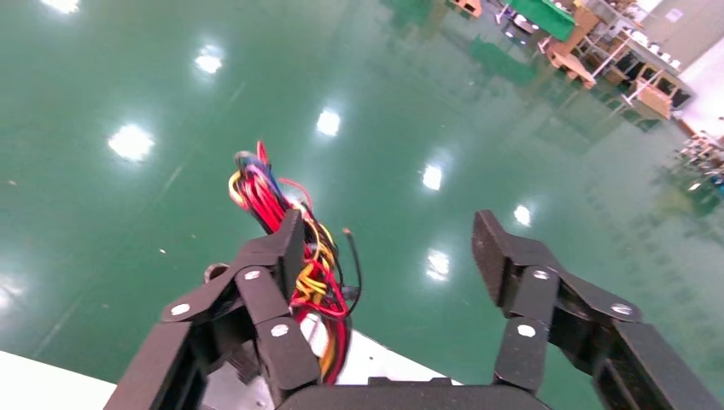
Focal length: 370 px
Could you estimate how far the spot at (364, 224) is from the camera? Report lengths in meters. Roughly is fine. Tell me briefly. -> In this image, the depth of the spot at (364, 224) is roughly 1.68 m.
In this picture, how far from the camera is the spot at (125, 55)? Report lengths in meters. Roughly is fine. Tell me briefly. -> The depth of the spot at (125, 55) is 1.69 m.
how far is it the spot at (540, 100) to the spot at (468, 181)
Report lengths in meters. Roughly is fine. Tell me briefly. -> Measured in 3D, the distance from the spot at (540, 100) to the spot at (468, 181) is 1.80 m.
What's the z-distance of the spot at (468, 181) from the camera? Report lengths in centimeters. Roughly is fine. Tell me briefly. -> The distance from the camera to the spot at (468, 181) is 221 cm.
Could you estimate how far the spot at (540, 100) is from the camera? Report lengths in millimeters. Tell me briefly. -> In this image, the depth of the spot at (540, 100) is roughly 3430 mm.
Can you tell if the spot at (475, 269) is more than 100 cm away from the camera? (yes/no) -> yes
